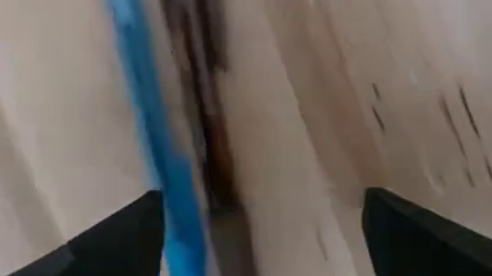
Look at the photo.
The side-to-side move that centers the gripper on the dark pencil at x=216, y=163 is 1.3 cm left.
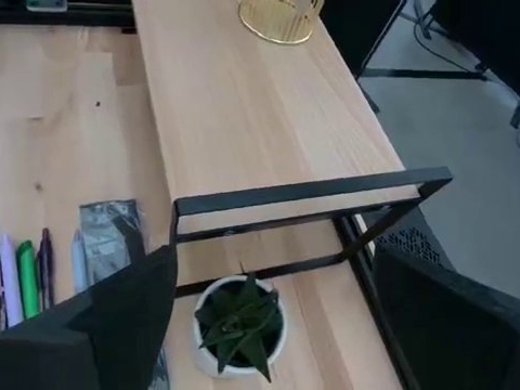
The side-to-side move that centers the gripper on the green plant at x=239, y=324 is 1.2 cm left.
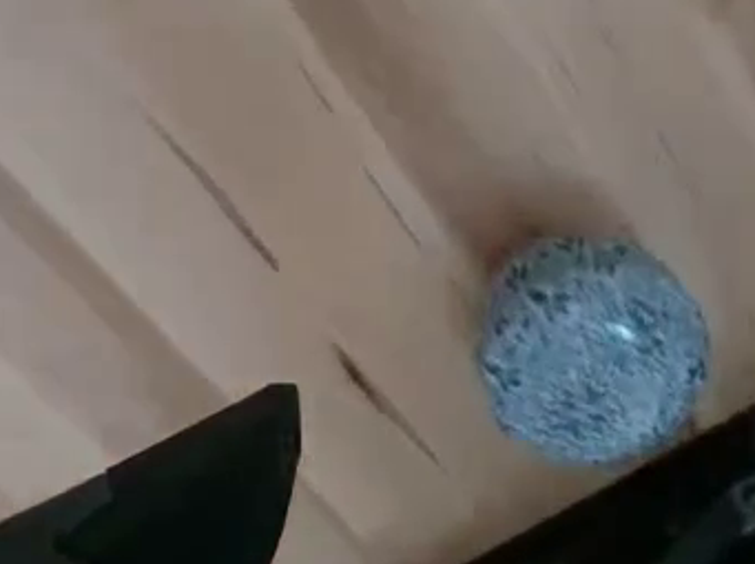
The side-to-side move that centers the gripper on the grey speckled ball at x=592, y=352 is 2.4 cm right.
